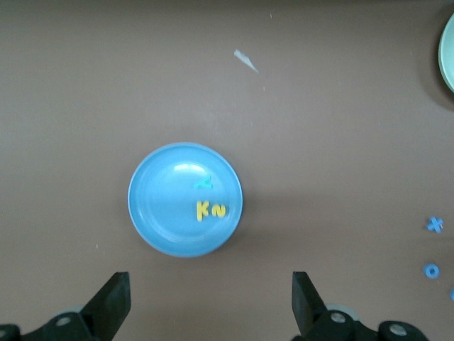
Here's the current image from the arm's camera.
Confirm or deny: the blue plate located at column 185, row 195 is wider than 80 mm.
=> Yep.
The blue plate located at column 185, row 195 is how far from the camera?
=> 492 mm.
